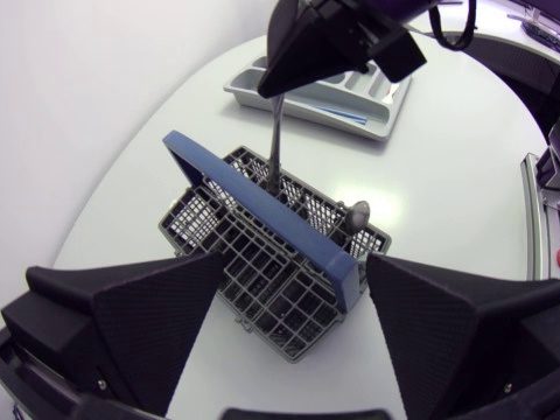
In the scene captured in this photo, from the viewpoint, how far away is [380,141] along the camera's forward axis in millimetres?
443

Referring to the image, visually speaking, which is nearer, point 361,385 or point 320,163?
point 361,385

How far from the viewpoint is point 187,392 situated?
0.966ft

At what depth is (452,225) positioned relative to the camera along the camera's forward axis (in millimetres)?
342

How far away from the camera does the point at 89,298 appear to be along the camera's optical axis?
41 millimetres

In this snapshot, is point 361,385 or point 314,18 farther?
point 361,385

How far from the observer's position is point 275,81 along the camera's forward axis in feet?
0.532

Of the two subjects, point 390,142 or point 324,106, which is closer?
point 390,142

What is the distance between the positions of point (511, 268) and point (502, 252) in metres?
0.032

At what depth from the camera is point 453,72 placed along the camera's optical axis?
52.0 centimetres

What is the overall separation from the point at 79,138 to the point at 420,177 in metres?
0.706

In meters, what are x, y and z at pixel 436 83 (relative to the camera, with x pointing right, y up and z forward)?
(0.378, 0.305, 0.506)

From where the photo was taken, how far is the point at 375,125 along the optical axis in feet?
1.521

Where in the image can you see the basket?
(275, 263)

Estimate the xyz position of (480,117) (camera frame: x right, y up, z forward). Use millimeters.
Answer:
(438, 199, 434)

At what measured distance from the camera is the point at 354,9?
0.362 feet

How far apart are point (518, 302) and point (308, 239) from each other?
12.3 cm

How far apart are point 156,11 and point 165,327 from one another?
76.1cm
